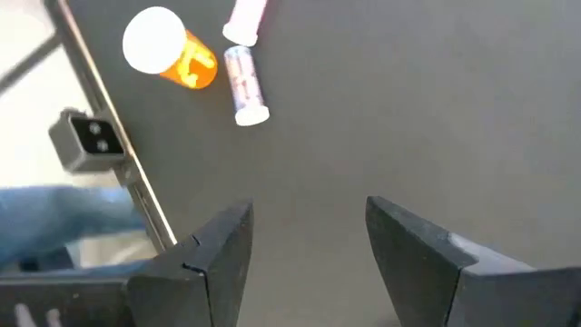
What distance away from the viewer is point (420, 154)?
0.23m

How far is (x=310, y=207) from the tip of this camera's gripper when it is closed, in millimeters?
139

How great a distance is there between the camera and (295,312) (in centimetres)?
24.8

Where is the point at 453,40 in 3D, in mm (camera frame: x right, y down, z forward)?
(125, -92, 223)

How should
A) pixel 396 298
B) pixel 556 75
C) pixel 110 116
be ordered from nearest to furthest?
pixel 396 298 → pixel 556 75 → pixel 110 116

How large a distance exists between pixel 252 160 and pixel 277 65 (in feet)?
0.28

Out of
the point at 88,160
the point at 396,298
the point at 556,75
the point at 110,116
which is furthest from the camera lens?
the point at 110,116

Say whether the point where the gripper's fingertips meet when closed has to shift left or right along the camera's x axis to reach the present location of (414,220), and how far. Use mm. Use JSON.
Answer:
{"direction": "right", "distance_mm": 25}

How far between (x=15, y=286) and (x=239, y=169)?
229 mm

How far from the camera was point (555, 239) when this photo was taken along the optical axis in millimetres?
205

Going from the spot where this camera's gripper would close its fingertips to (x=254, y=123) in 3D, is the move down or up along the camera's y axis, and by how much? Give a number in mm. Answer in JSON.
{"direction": "up", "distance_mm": 52}

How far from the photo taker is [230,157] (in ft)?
0.87

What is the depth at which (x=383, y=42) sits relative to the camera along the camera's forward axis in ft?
0.77

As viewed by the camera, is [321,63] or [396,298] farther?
[321,63]

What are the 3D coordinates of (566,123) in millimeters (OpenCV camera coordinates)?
(194, -27, 205)

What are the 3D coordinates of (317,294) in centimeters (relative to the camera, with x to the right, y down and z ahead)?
(2.4, 11.0, 24.4)

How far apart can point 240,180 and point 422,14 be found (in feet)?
0.66

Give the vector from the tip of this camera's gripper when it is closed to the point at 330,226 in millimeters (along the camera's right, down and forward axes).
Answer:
(24, 35, 133)

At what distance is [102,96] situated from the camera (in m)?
0.30

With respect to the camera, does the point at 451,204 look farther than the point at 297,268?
No

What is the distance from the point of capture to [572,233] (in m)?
0.20

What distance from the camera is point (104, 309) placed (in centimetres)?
3.5

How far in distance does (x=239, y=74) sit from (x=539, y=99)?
0.736 feet

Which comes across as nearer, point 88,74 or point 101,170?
point 101,170

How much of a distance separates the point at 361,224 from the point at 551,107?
0.16 m

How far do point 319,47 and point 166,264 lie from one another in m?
0.23

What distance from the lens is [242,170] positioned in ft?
0.86
